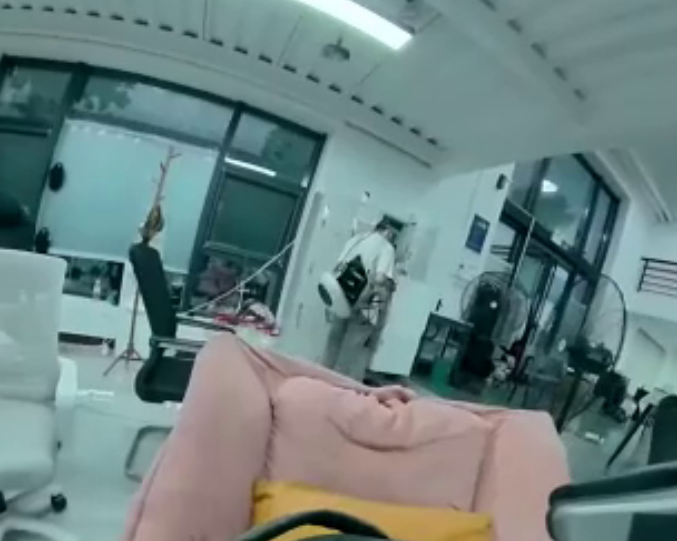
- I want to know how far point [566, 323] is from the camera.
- 531.9 centimetres.
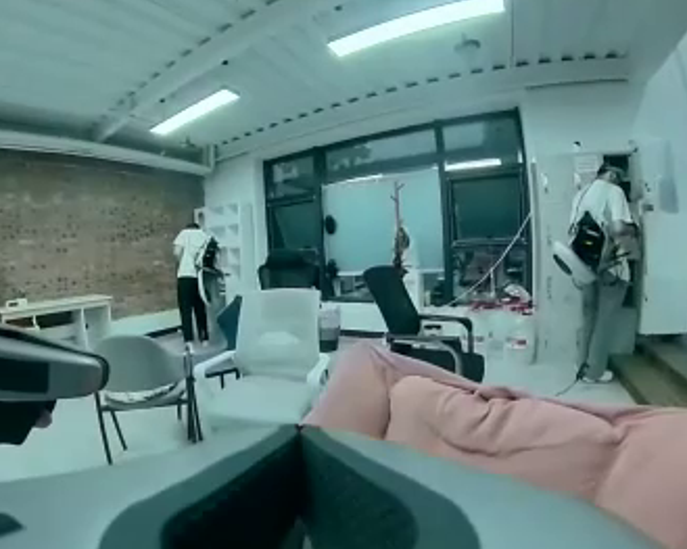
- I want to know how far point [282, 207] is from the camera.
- 464.3 centimetres.
